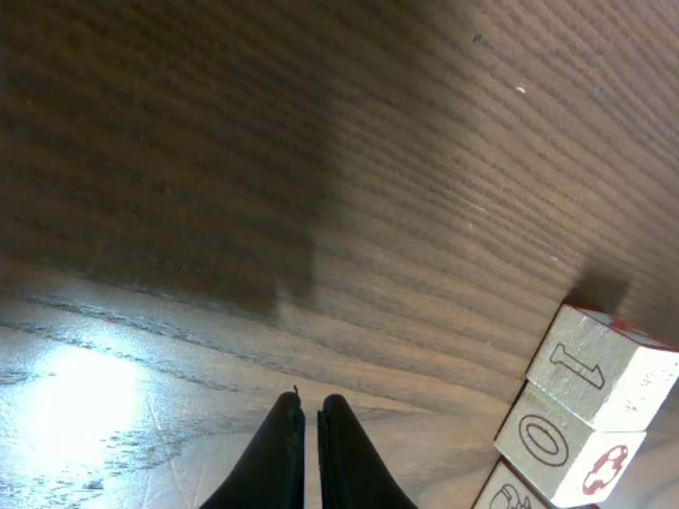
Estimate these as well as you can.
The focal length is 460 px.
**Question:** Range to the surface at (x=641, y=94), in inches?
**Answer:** 5.5

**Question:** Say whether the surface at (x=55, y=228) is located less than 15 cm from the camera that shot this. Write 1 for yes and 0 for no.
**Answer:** 1

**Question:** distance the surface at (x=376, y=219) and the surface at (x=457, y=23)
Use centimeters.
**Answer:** 4.8

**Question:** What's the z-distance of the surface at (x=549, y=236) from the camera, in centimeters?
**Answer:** 14.7

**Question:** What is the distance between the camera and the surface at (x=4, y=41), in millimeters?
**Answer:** 70

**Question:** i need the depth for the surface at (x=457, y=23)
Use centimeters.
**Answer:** 10.4

